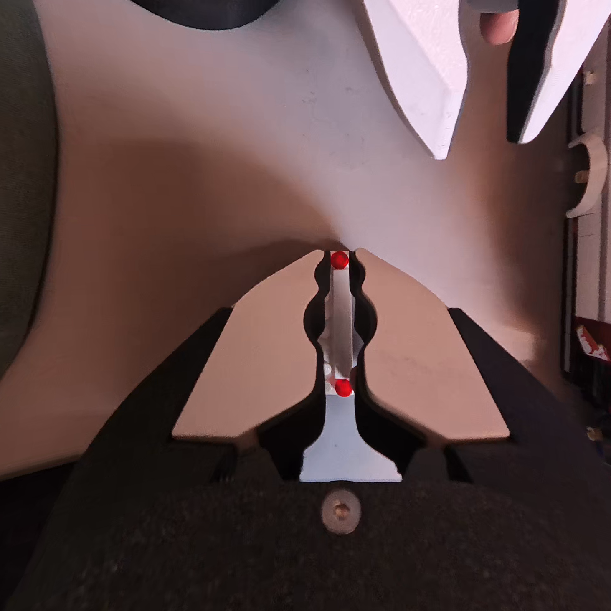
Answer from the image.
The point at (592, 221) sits 112 millimetres from the camera.
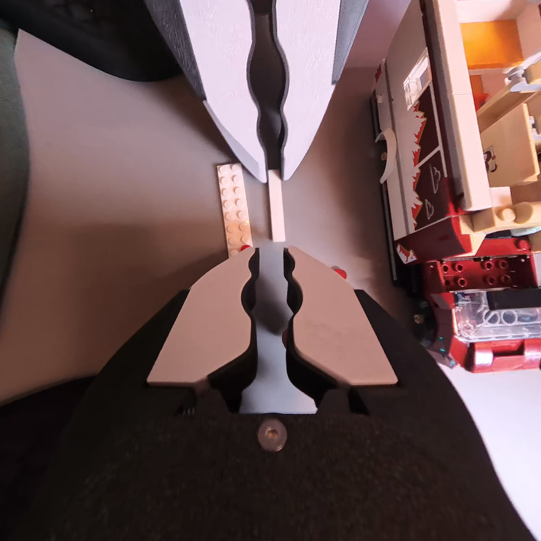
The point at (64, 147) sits 163 millimetres from the camera.
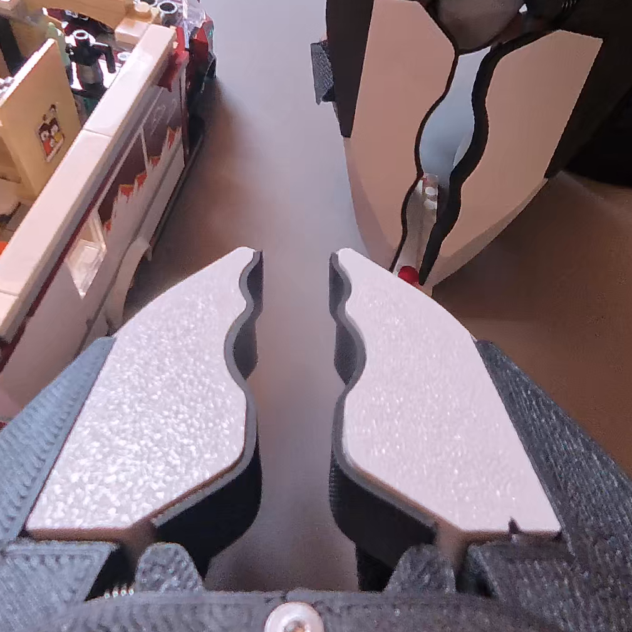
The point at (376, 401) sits 83 millimetres from the camera.
